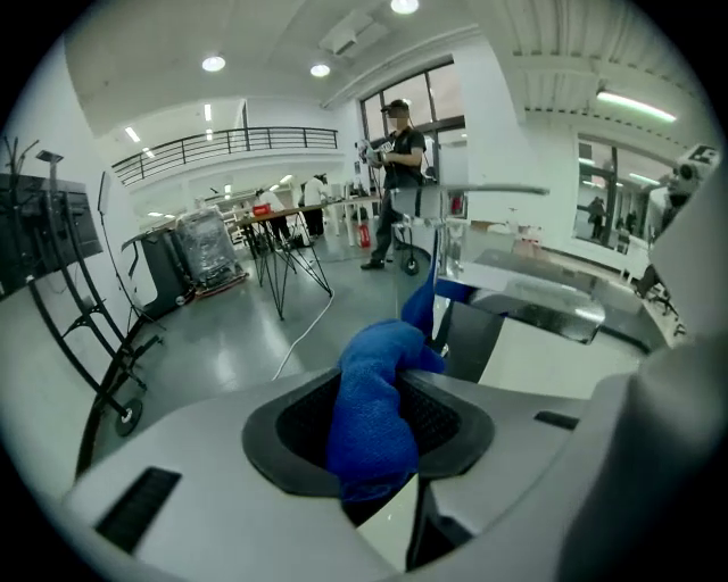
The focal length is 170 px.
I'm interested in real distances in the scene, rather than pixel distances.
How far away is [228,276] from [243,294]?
0.554 metres

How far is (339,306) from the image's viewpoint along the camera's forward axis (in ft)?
4.201

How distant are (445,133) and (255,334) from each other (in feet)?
17.281

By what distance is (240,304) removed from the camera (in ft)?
4.842

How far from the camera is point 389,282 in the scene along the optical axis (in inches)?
60.73

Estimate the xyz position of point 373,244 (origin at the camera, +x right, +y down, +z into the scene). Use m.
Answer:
(0.169, -0.645, 2.677)

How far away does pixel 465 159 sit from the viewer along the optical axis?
10.216 feet

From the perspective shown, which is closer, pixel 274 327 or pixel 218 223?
pixel 274 327

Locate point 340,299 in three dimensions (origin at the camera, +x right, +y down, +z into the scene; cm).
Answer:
(-18.0, 11.4, 136.9)

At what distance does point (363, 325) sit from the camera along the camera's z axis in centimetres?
106.0

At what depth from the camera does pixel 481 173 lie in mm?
2815

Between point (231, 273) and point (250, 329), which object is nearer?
point (250, 329)

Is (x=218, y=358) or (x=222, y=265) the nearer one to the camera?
(x=218, y=358)

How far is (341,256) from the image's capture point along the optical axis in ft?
7.695

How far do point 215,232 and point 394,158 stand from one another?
205.3 centimetres

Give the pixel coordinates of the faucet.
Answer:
[452,233]

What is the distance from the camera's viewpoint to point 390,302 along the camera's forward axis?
1.250m

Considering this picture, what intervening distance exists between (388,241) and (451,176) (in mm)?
3474
